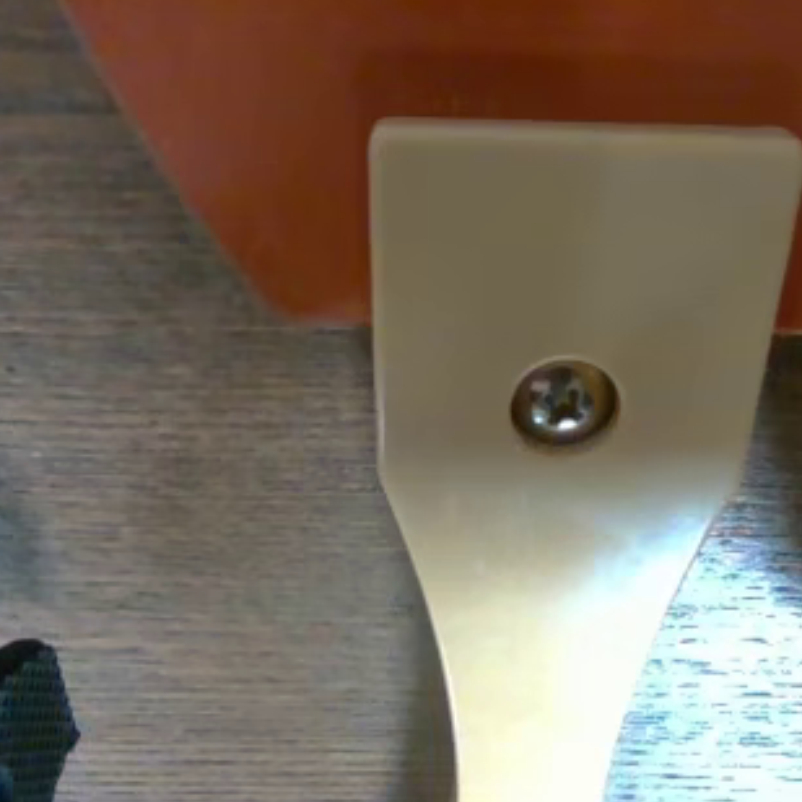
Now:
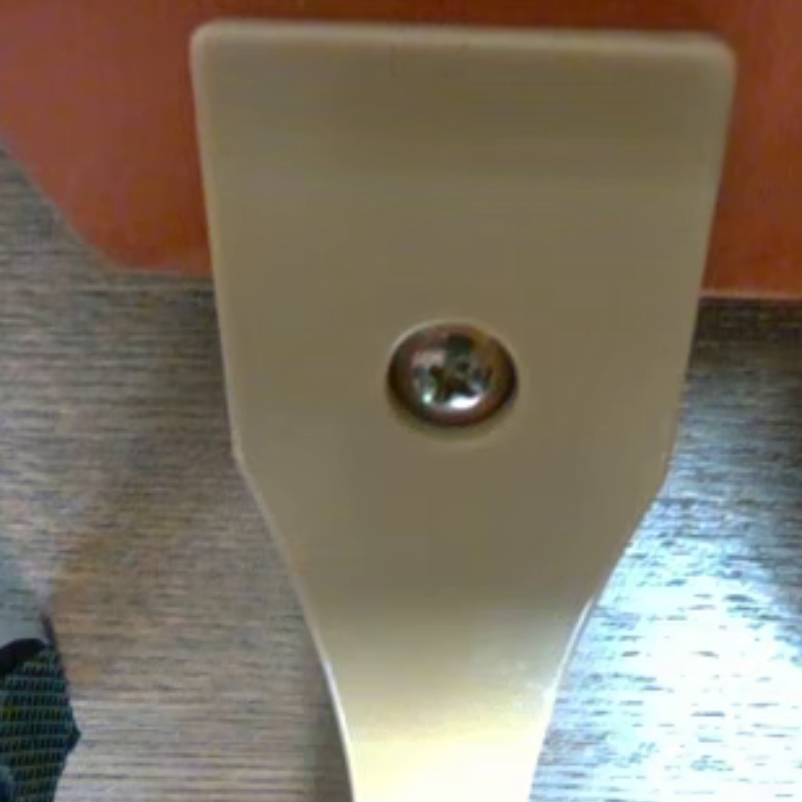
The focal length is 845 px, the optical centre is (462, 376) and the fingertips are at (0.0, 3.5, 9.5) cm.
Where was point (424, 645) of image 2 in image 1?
[525, 638]
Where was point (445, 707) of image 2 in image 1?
[539, 692]
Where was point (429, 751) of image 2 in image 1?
[523, 732]
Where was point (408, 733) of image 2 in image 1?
[506, 717]
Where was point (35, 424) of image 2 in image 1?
[175, 446]
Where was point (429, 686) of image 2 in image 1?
[527, 674]
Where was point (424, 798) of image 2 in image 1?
[516, 780]
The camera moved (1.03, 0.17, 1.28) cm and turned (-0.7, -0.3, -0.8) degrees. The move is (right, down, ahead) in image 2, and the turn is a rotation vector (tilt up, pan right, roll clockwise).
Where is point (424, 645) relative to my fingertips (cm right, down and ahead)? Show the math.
Match in image 1: (525, 638)
Lens distortion: small
Without the rotation = (525, 638) rotated by (0.7, 0.3, 0.8) degrees = (526, 628)
Disparity in x = 526 - 424 = 102 px
Pixels from centre = 526 - 462 = 64 px
Depth = (focal length * move right - pixels from centre * move ahead) / disparity = (845 * 1.03 - 64 * 1.28) / 102 = (870.35 - 81.92) / 102 = 788.43 / 102 = 7.7 cm
Right of the camera = (x - centre x) * depth / focal length = (424 - 462) * 7.7 / 845 = -0.3 cm
Down from the camera = (y - centre y) * depth / focal length = (645 - 376) * 7.7 / 845 = 2.5 cm
Offset = (right, down, depth) - fingertips = (-0.3, 2.5, 7.7) - (0.0, 3.5, 9.5) = (-0.3, -1.0, -1.8) cm
Between the fingers? maybe
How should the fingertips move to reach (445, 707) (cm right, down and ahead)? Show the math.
Match in image 1: (539, 692)
Lens distortion: small
Without the rotation = (539, 692) rotated by (0.7, 0.3, 0.8) degrees = (539, 682)
Disparity in x = 539 - 445 = 94 px
Pixels from centre = 539 - 462 = 77 px
Depth = (focal length * move right - pixels from centre * move ahead) / disparity = (845 * 1.03 - 77 * 1.28) / 94 = (870.35 - 98.56) / 94 = 771.79 / 94 = 8.2 cm
Right of the camera = (x - centre x) * depth / focal length = (445 - 462) * 8.2 / 845 = -0.2 cm
Down from the camera = (y - centre y) * depth / focal length = (707 - 376) * 8.2 / 845 = 3.2 cm
Offset = (right, down, depth) - fingertips = (-0.2, 3.2, 8.2) - (0.0, 3.5, 9.5) = (-0.2, -0.3, -1.3) cm
Between the fingers? yes
